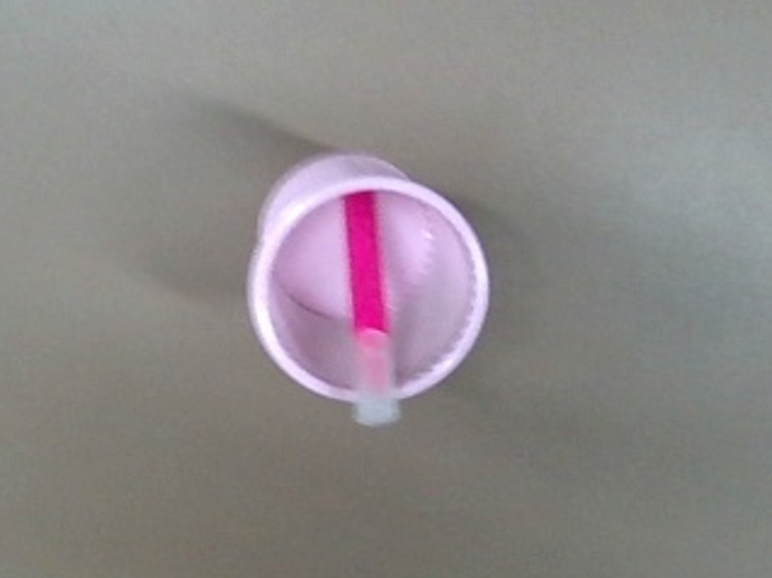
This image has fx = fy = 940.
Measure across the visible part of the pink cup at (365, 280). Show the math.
True size: about 9.0 cm
Edge pixels: (254, 258), (485, 304)
Apparent size = sqrt((485 - 254)^2 + (304 - 258)^2) = 236 px
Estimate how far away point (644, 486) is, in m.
0.508
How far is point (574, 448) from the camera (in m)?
0.497
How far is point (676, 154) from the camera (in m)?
0.459
